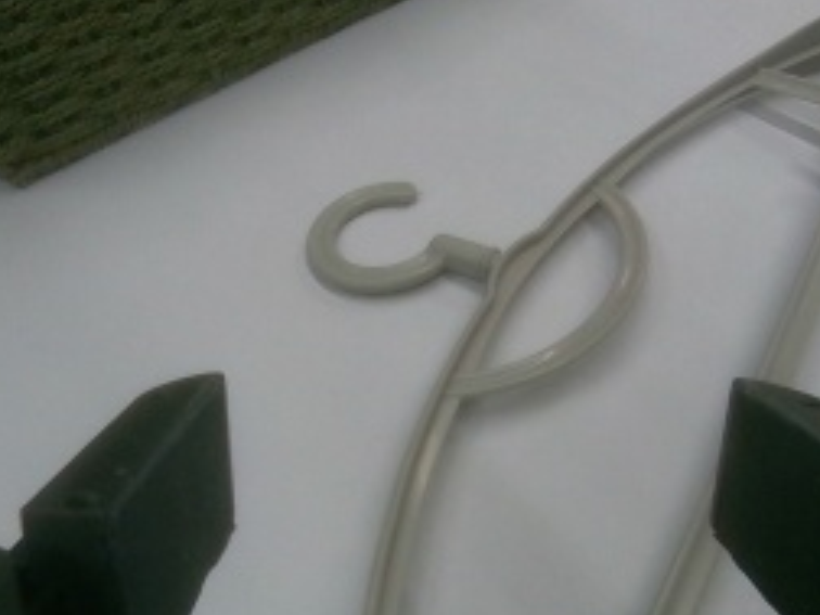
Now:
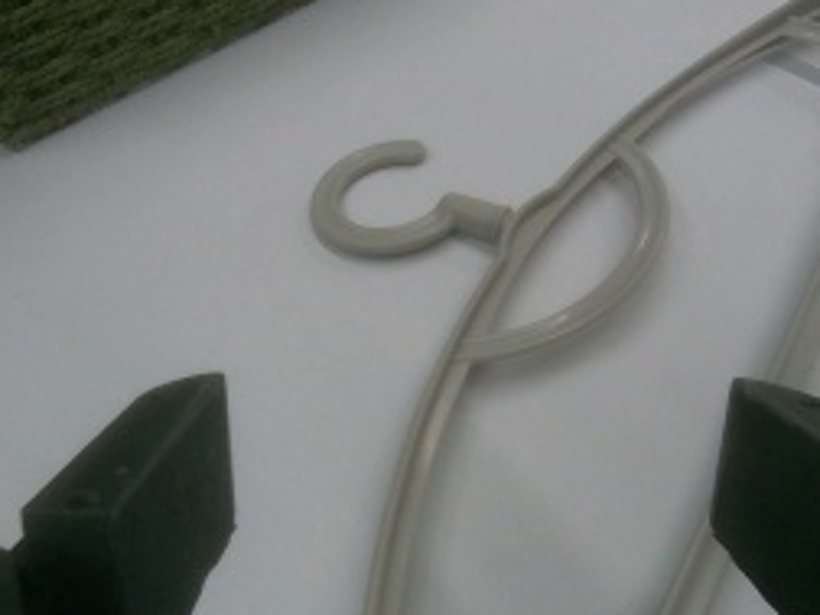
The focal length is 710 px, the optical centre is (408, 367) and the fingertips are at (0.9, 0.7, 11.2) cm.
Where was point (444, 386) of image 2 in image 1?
[436, 419]
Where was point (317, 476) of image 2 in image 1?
[313, 506]
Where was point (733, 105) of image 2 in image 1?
[709, 151]
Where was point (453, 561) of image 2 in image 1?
[445, 587]
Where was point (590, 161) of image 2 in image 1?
[574, 203]
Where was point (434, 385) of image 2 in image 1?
[426, 419]
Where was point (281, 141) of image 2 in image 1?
[278, 181]
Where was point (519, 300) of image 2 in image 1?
[506, 337]
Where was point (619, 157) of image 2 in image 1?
[601, 200]
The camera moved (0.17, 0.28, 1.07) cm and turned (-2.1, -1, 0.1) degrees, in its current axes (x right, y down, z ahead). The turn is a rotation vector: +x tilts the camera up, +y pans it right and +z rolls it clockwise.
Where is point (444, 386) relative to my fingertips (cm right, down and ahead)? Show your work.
Same point in image 1: (436, 419)
Lens distortion: small
Corrected for the turn = (436, 419) rotated by (2.1, 1, -0.1) degrees = (448, 393)
Shift in y = 393 - 386 = 7 px, too small to triangulate
Estimated depth: about 22.0 cm
Right of the camera = (x - centre x) * depth / focal length = (444 - 408) * 22.0 / 710 = 1.1 cm
Down from the camera = (y - centre y) * depth / focal length = (386 - 367) * 22.0 / 710 = 0.6 cm
Offset = (right, down, depth) - fingertips = (1.1, 0.6, 22.0) - (0.9, 0.7, 11.2) = (0.2, -0.1, 10.8) cm
Between the fingers? no
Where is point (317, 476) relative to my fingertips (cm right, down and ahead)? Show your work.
Same point in image 1: (313, 506)
Lens distortion: small
Corrected for the turn = (313, 506) rotated by (2.1, 1, -0.1) degrees = (326, 479)
Shift in x = 326 - 317 = 9 px, too small to triangulate
Estimated depth: about 21.3 cm
Right of the camera = (x - centre x) * depth / focal length = (317 - 408) * 21.3 / 710 = -2.7 cm
Down from the camera = (y - centre y) * depth / focal length = (476 - 367) * 21.3 / 710 = 3.3 cm
Offset = (right, down, depth) - fingertips = (-2.7, 3.3, 21.3) - (0.9, 0.7, 11.2) = (-3.6, 2.6, 10.1) cm
Between the fingers? no
